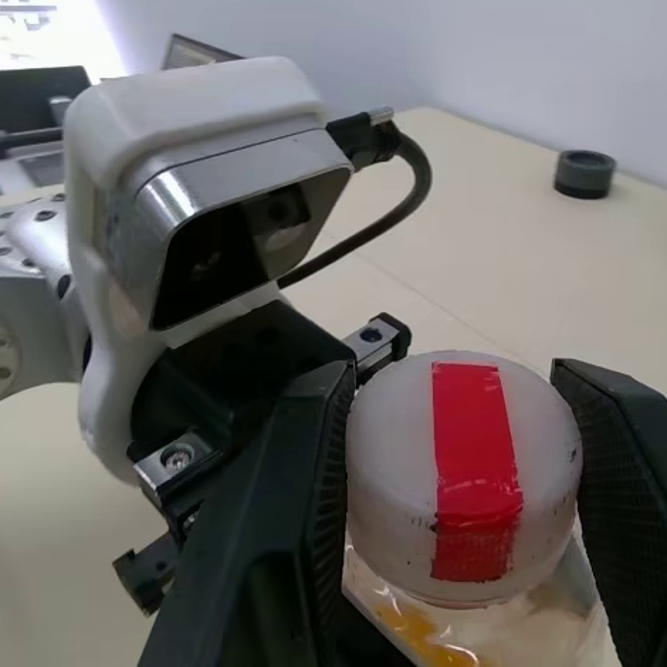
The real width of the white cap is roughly 0.03 m.
